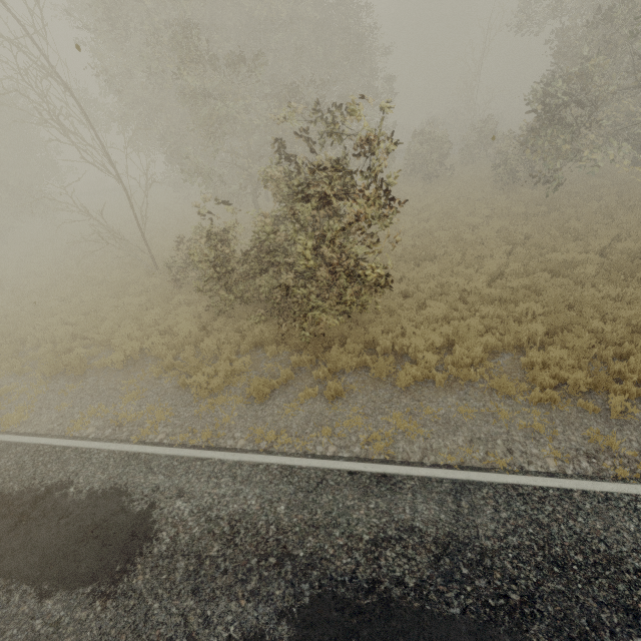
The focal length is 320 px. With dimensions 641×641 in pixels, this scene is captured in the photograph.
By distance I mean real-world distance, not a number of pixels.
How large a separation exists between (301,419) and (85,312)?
444 inches

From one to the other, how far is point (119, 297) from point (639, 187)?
2560cm

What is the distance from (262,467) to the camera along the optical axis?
6.25 meters

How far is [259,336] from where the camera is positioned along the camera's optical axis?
986 cm

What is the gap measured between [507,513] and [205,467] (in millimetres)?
5395

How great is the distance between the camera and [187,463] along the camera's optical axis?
654cm

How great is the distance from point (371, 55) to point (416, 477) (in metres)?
25.0

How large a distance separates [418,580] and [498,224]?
46.5 feet

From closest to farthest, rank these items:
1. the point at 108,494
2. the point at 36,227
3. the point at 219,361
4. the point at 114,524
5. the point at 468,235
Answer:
the point at 114,524
the point at 108,494
the point at 219,361
the point at 468,235
the point at 36,227

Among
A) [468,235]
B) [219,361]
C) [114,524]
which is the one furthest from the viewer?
[468,235]

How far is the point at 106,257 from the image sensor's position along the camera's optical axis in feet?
57.7

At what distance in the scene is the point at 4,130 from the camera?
20.9m

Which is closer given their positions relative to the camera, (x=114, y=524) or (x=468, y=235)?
(x=114, y=524)

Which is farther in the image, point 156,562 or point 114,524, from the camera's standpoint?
point 114,524

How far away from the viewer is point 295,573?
468 centimetres

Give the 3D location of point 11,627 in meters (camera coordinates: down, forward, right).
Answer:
(4.37, 4.57, -4.40)

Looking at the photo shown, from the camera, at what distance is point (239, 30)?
18156mm

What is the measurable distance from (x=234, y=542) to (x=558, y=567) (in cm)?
468

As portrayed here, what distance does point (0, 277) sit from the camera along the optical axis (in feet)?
58.1

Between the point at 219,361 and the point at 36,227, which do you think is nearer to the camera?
the point at 219,361

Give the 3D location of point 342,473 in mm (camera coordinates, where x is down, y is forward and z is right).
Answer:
(2828, 5934, 399)

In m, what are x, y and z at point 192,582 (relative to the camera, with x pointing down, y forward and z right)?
(3.88, 4.74, -1.89)
